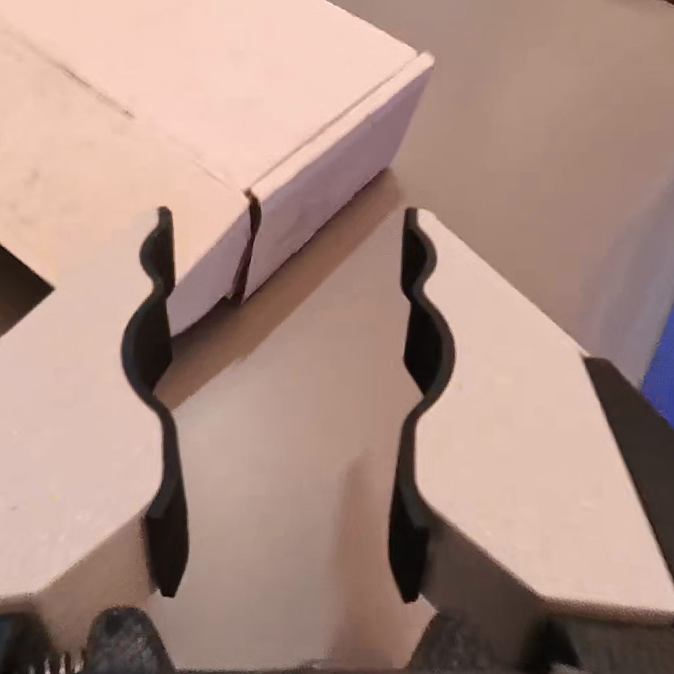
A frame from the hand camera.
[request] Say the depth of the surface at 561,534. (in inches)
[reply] 2.9 inches
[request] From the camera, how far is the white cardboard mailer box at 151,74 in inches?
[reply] 7.6 inches
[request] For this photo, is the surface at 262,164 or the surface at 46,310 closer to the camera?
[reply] The surface at 46,310
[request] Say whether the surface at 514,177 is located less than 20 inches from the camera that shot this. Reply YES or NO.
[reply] YES
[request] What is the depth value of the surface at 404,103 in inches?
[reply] 9.1 inches
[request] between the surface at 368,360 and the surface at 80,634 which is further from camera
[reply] The surface at 368,360
